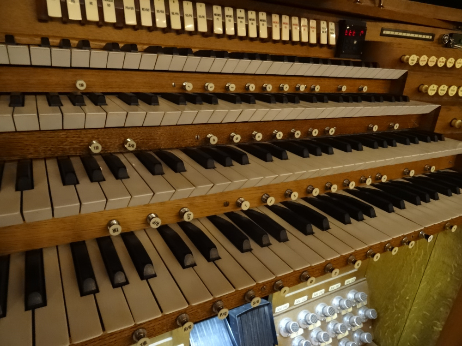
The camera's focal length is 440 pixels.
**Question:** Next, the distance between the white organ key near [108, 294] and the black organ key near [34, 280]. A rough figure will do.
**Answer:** roughly 4 inches

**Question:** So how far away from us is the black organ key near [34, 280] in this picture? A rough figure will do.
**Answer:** Roughly 23 inches.

